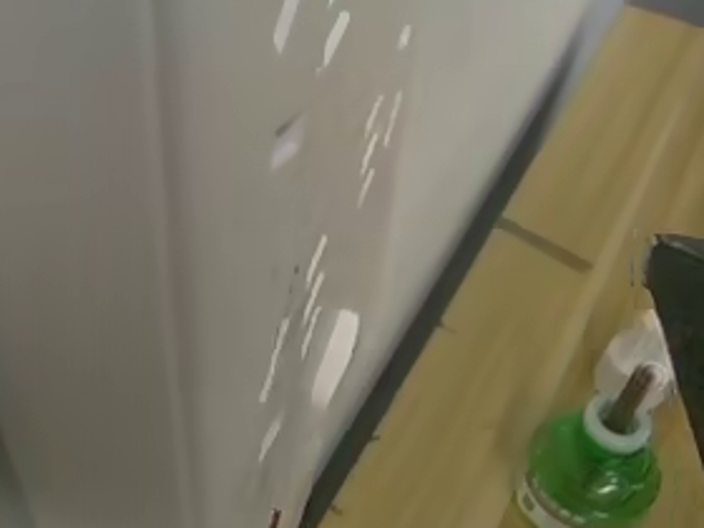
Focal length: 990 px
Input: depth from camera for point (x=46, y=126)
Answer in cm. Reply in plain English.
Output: From where the picture was taken, point (x=46, y=126) is about 5.8 cm away.
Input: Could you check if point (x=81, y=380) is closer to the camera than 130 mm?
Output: yep
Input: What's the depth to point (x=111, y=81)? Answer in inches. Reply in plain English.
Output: The camera sees point (x=111, y=81) at a depth of 2.2 in.
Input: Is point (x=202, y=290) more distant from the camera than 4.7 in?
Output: nope
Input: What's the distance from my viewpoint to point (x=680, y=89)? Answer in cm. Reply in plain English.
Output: The depth of point (x=680, y=89) is 53.8 cm.
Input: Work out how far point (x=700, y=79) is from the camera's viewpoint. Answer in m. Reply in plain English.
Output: Point (x=700, y=79) is at a depth of 0.545 m.
